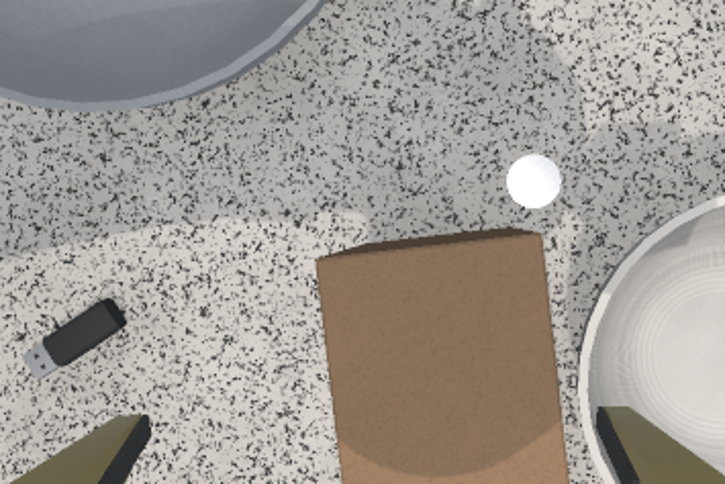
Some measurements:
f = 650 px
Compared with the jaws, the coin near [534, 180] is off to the right.
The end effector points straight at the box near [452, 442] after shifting 1.9 centimeters right and 1.8 centimeters down.
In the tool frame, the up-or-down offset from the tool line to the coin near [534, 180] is 2.3 centimeters up.
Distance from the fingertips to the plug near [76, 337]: 17.5 centimeters.
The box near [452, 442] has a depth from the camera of 16.6 centimeters.
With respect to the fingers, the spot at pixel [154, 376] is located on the left.
